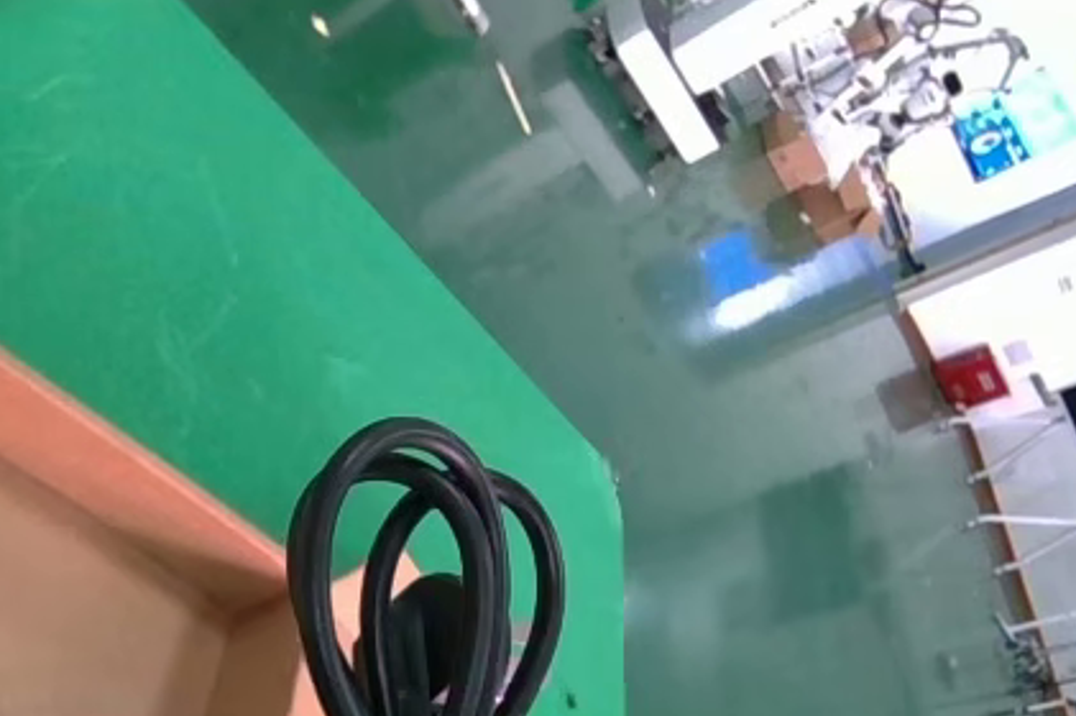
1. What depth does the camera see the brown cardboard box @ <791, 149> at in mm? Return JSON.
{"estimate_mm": 5532}
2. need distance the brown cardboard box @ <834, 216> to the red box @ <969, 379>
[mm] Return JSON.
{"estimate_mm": 1409}
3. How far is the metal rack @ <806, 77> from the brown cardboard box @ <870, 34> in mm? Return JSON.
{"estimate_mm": 461}
